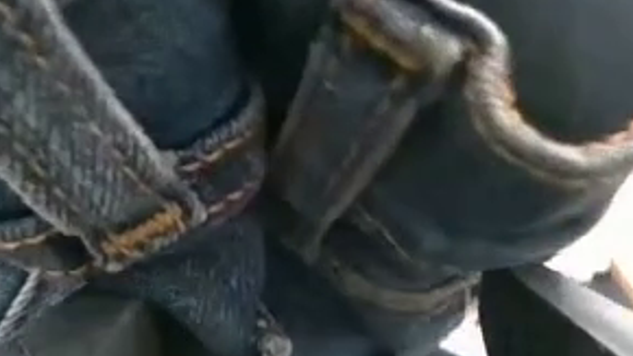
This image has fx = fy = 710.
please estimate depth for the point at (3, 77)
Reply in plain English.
That's 0.066 meters.
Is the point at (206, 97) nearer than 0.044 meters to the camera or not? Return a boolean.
False
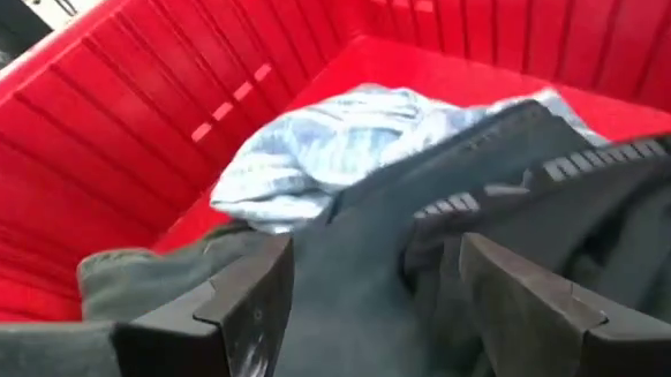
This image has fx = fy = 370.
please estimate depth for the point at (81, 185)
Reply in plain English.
That's 0.332 meters.
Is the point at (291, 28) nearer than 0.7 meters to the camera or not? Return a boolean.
True
